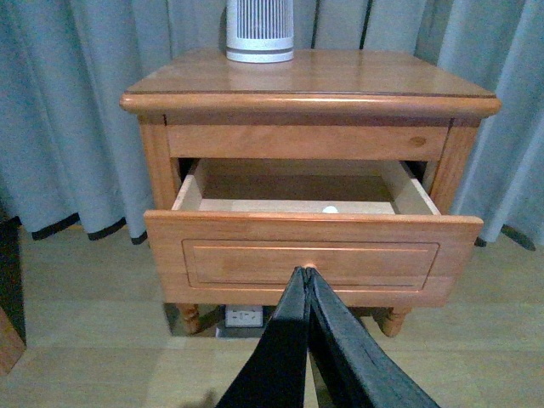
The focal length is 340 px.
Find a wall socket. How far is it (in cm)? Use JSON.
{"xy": [244, 316], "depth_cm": 69.6}
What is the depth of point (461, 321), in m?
0.721
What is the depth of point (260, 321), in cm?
69.6
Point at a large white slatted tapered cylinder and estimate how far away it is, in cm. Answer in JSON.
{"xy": [259, 30], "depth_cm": 57.2}
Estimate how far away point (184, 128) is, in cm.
43.9
